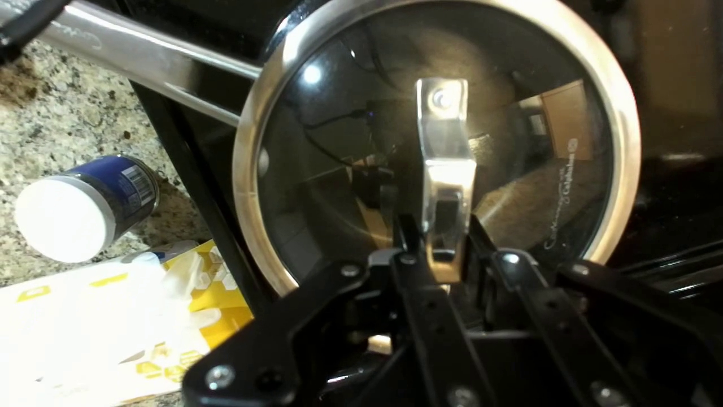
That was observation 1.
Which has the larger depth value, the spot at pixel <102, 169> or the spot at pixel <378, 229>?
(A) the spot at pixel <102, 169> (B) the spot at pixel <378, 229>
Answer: (A)
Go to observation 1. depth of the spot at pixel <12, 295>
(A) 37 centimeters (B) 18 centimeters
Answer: (A)
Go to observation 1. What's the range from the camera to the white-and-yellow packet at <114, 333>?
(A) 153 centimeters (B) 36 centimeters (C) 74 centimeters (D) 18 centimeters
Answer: (B)
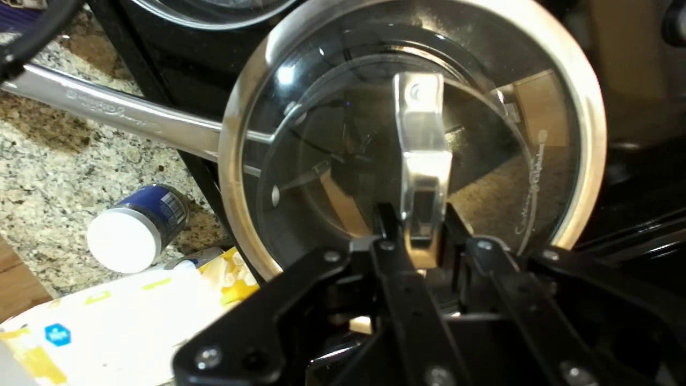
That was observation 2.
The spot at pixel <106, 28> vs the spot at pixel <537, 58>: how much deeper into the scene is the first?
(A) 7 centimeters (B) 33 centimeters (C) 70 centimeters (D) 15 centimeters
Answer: (D)
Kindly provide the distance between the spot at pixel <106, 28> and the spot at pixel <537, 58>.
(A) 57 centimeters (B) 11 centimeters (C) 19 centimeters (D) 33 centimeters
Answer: (D)
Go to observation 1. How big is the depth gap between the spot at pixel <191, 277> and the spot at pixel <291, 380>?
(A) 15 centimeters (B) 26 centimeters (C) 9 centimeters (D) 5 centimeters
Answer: (B)
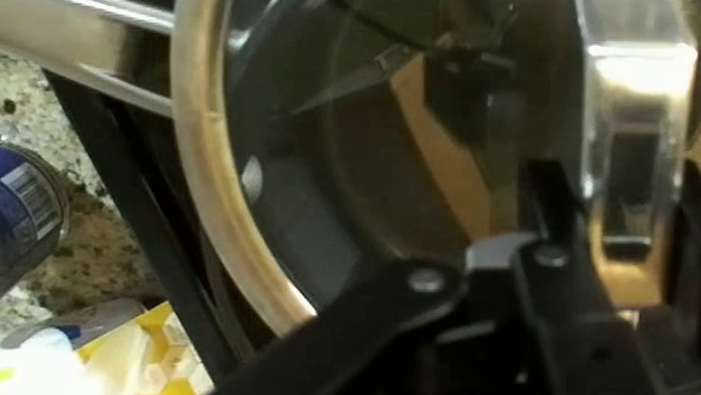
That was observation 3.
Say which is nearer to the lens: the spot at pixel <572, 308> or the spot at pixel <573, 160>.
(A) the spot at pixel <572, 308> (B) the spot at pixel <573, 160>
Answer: (A)
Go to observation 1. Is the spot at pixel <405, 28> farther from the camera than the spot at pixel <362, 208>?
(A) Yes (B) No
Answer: (B)
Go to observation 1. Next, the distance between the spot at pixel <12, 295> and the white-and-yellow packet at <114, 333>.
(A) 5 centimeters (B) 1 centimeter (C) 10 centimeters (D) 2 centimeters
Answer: (C)
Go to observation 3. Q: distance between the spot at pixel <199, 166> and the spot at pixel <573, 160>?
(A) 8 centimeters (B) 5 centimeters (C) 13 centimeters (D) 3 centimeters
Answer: (A)
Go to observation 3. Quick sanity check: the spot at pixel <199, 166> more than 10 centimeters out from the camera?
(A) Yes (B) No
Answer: (A)
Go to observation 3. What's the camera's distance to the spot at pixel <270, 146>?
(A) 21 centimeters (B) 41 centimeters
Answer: (A)
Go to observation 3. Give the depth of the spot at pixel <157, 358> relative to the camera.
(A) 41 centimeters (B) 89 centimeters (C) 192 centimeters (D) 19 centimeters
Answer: (A)
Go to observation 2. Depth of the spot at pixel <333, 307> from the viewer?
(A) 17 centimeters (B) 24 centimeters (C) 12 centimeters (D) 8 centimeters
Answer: (C)
